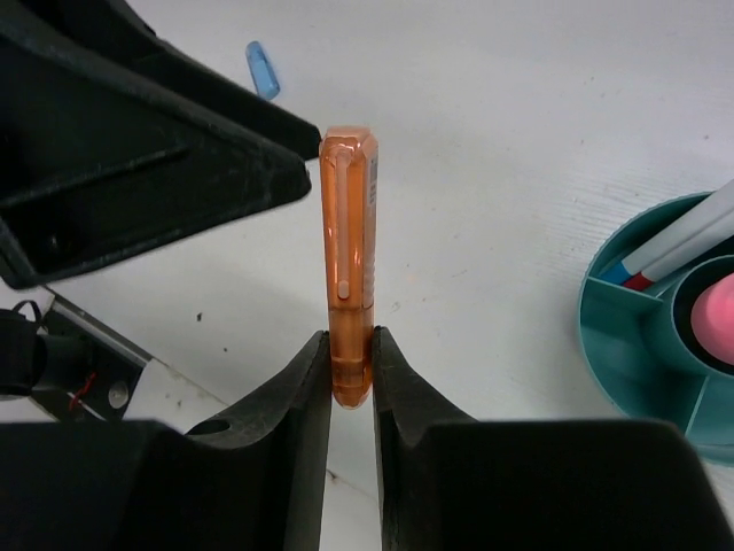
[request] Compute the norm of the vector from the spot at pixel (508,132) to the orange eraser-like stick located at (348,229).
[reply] ~343 millimetres
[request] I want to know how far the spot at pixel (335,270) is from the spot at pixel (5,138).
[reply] ~90 millimetres
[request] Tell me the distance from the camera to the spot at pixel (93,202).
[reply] ~124 millimetres
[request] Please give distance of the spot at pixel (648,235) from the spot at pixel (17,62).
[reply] ~318 millimetres
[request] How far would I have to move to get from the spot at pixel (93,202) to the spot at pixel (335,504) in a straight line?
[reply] ~357 millimetres
